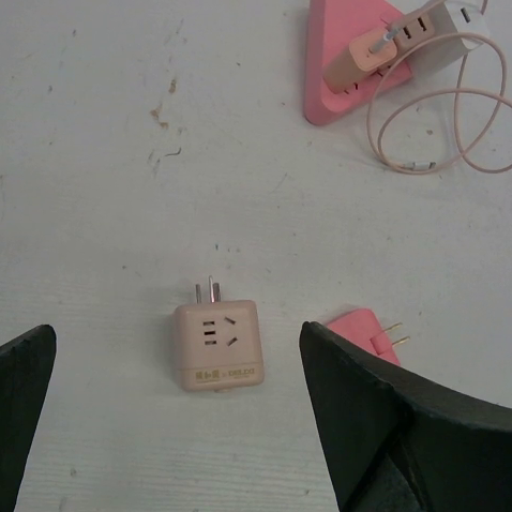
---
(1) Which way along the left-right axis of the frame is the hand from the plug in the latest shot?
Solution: Left
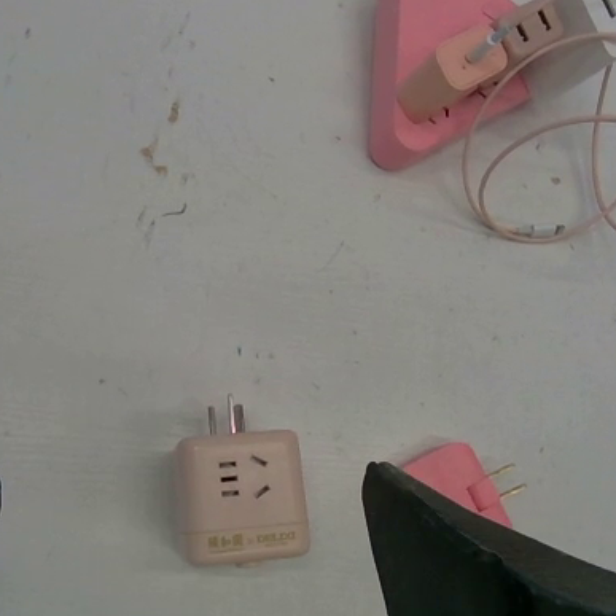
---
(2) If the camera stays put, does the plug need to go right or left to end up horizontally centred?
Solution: Left
